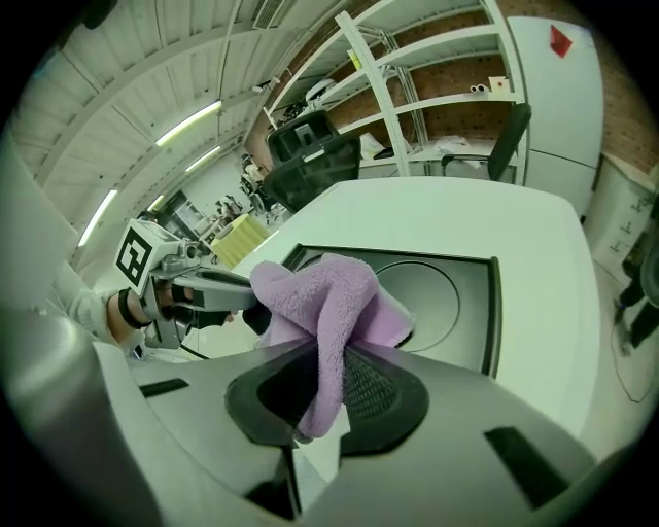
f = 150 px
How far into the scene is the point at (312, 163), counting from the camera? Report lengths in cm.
63.9 centimetres

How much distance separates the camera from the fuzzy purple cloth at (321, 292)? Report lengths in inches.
4.0 inches

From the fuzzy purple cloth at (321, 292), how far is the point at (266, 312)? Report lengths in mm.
113 millimetres

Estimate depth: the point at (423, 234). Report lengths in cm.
26.3 centimetres

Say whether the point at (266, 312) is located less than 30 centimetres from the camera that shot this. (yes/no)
yes

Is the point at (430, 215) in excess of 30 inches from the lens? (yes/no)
no

